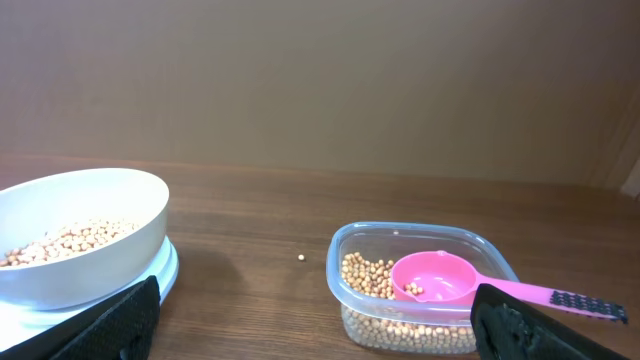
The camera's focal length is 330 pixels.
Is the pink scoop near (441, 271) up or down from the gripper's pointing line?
down
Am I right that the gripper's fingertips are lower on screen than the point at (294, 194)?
yes
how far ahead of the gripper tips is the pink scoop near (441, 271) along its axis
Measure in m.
0.175 m
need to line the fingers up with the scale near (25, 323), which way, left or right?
left
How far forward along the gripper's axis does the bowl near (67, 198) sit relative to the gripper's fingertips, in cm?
23.4 cm
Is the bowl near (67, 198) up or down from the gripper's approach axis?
down
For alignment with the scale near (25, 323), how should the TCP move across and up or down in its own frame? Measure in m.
left: 0.238 m, down: 0.145 m
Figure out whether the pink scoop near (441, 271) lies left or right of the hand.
right
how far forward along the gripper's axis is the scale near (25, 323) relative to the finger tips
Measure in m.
0.117 m
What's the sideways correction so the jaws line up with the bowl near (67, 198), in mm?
left: 272 mm
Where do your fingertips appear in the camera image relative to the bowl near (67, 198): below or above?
below
